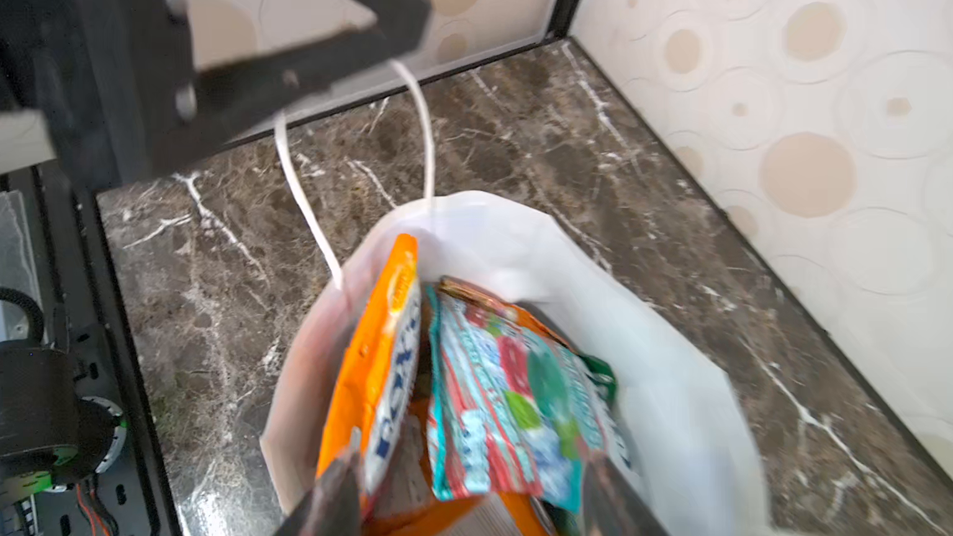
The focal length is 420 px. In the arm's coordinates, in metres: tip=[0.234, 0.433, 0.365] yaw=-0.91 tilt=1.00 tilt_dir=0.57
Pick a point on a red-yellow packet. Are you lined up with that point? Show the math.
Red-yellow packet: pixel (377, 376)
Where the gripper would land, going straight down: (431, 486)
Offset right in the picture ≈ -0.028 m
Offset up in the picture ≈ 0.041 m
Picture right, in the arm's axes = (cos(yaw), sin(yaw)) = (cos(-0.91), sin(-0.91)) = (0.614, -0.790)
Picture up, in the arm's axes = (-sin(yaw), cos(yaw)) = (0.790, 0.614)
Move = offset right × picture right + offset up × picture up = -0.028 × (0.614, -0.790) + 0.041 × (0.790, 0.614) = (0.015, 0.047) m
Target = tip + move = (0.234, 0.433) + (0.015, 0.047) = (0.249, 0.480) m
Length of the move = √(0.015² + 0.047²) = 0.049 m
Lined up (within 0.02 m)? 0.049 ≥ 0.02, so no
